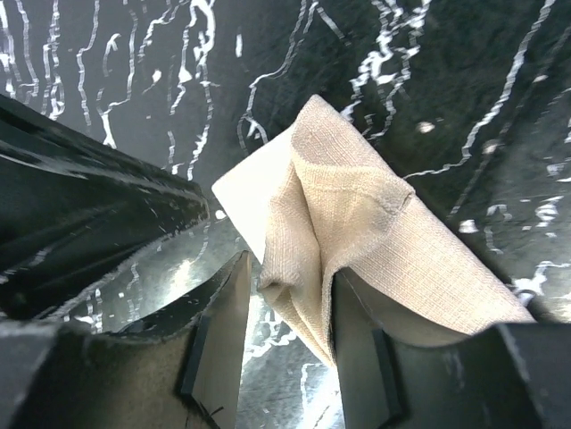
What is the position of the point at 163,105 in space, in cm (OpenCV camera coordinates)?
(-7.6, -6.8, 21.0)

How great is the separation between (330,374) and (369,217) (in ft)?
0.427

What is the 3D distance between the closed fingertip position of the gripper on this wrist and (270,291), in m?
0.014

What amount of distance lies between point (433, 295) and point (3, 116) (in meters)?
0.172

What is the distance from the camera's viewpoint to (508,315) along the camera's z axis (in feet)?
0.490

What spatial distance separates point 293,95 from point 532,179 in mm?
112

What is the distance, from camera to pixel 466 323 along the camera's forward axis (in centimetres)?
15.3

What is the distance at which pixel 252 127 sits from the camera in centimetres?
18.9

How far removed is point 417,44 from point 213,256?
0.164m

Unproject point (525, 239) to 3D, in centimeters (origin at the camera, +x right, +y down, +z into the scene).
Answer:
(10.2, 0.9, 14.9)

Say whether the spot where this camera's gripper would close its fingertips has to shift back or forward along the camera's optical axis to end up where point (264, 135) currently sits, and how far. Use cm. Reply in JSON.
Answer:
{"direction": "forward", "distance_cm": 3.8}

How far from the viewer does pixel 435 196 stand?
15.9 cm

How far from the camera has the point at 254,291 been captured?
221mm

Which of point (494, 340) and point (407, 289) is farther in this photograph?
point (407, 289)

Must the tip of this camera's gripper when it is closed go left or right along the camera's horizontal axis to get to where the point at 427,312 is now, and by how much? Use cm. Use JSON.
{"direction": "right", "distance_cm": 6.4}

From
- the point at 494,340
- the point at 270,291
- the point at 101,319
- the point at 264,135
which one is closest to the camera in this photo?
the point at 494,340

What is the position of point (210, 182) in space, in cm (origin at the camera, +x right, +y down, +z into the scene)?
(-4.8, -2.1, 21.2)

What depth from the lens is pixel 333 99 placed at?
6.56 inches

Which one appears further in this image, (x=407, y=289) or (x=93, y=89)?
(x=93, y=89)

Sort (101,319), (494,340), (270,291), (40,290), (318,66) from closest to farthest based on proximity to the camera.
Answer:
(494,340), (40,290), (270,291), (318,66), (101,319)

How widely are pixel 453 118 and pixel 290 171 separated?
0.073m

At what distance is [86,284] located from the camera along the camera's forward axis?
0.409 feet

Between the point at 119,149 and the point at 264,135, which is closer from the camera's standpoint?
the point at 264,135

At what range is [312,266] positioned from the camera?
0.464ft

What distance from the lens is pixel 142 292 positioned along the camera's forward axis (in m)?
0.271

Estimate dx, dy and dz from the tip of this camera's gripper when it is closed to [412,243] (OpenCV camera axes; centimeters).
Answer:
(5.6, -0.8, 0.3)

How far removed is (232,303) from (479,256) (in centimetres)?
11.9
